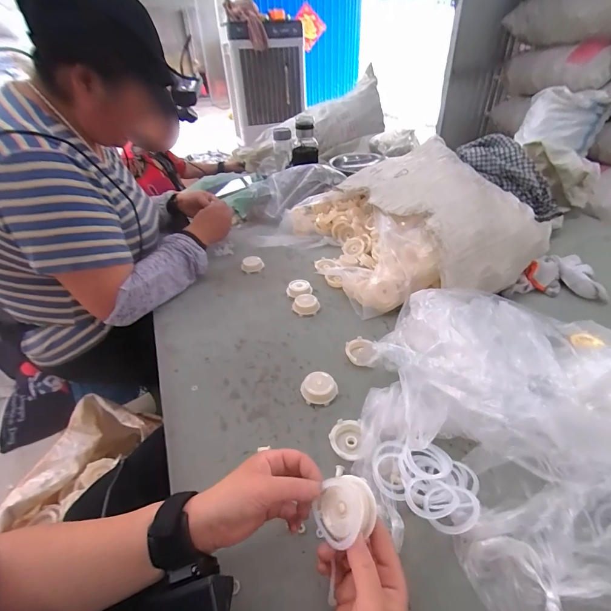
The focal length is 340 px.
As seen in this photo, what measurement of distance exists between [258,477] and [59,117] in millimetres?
728

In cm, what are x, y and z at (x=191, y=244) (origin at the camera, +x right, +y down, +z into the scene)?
(-25.2, -13.5, 75.0)

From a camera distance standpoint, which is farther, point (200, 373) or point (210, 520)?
point (200, 373)

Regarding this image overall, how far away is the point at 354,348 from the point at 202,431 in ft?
0.89

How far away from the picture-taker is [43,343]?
75.3 cm

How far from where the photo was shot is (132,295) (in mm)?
646

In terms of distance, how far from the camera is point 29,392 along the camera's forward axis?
2.705 ft

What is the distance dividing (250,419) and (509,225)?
1.942ft

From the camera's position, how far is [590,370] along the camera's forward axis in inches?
16.80

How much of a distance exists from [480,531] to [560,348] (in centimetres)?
29.4

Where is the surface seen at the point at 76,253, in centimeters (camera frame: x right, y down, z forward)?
(-40.1, -9.1, 59.3)

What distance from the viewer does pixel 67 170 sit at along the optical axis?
567 millimetres

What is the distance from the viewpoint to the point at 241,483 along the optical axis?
30.8 centimetres

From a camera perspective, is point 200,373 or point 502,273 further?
point 502,273

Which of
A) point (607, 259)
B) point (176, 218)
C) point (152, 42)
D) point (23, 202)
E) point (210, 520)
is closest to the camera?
point (210, 520)

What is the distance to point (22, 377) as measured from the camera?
33.86 inches

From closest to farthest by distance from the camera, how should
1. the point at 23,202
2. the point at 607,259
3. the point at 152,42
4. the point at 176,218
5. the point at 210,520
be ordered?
the point at 210,520, the point at 23,202, the point at 152,42, the point at 607,259, the point at 176,218

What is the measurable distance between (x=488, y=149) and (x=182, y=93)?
78.9 cm

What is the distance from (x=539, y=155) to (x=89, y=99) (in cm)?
114.8

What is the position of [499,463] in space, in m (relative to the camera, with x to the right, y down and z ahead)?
(0.233, 0.190, 0.406)

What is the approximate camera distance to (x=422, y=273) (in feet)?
2.02

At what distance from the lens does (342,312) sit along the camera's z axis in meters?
0.68

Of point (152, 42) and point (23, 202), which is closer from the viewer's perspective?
point (23, 202)
